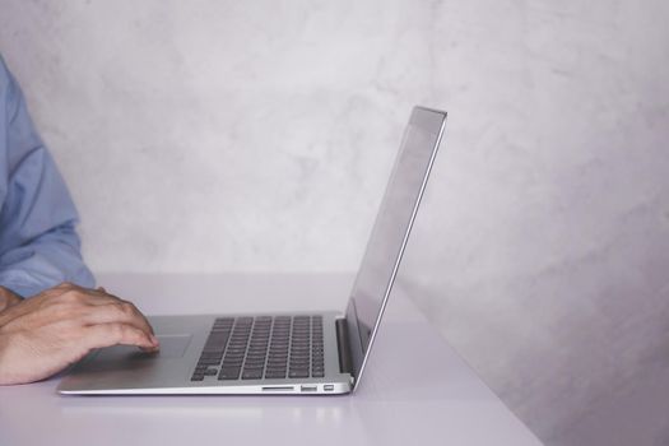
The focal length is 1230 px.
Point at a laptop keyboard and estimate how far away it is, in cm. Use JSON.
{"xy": [263, 348], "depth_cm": 99.8}
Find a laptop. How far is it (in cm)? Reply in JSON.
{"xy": [280, 337], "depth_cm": 103.7}
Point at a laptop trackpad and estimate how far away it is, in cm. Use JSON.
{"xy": [138, 354], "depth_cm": 100.2}
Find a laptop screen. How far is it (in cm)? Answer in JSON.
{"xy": [393, 227], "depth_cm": 105.1}
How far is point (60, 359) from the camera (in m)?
0.94
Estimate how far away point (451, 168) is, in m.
1.38
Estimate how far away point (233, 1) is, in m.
1.33
